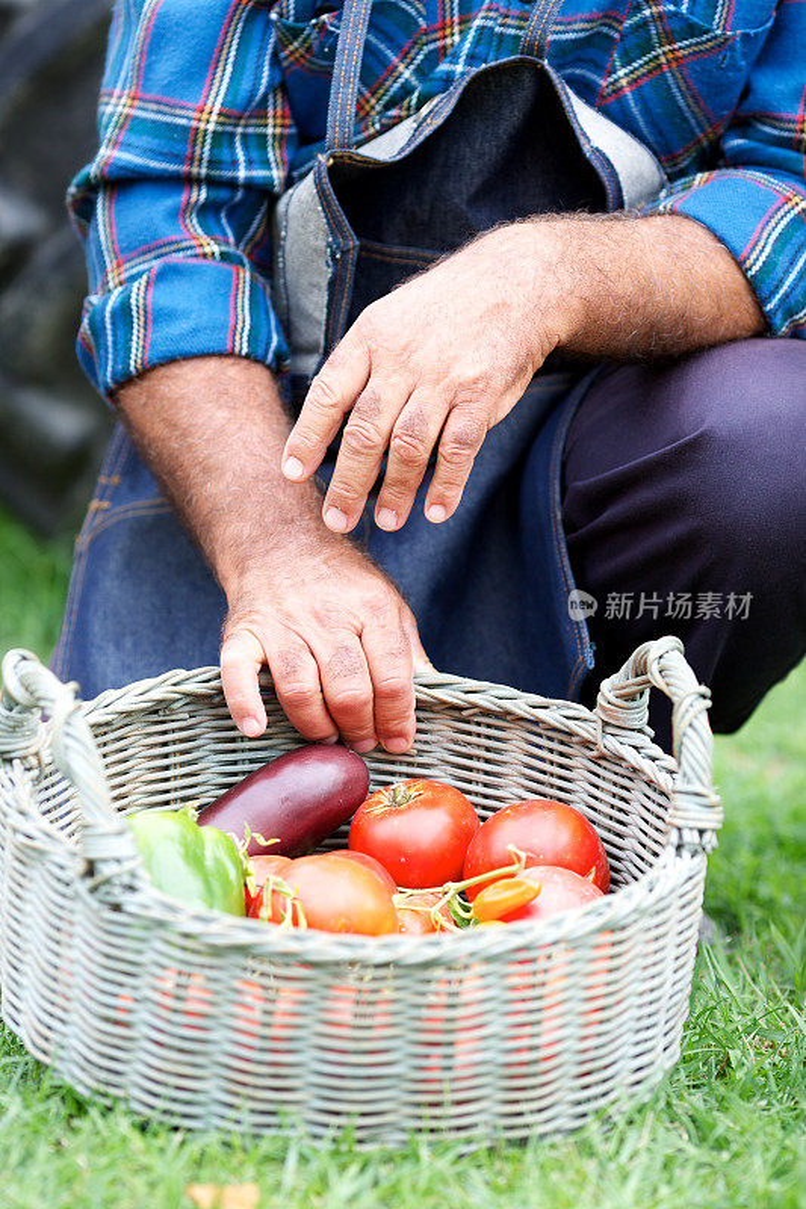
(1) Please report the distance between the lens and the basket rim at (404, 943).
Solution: 93.2 centimeters.
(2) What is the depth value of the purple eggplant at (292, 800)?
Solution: 115.5 centimeters.
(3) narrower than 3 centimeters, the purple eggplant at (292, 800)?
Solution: Nope.
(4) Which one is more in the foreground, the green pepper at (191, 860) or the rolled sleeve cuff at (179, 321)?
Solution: The green pepper.
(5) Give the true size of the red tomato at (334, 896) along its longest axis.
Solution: 7.6 centimeters.
